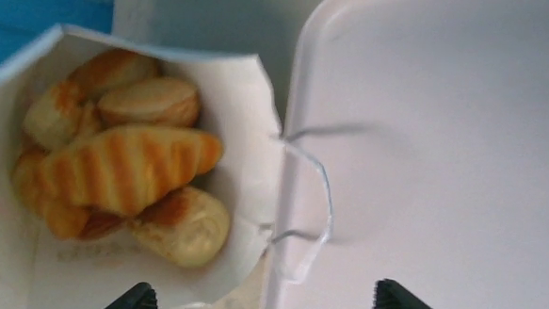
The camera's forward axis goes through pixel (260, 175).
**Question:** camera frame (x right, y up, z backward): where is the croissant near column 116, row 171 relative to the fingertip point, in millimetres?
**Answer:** (-114, 35, -192)

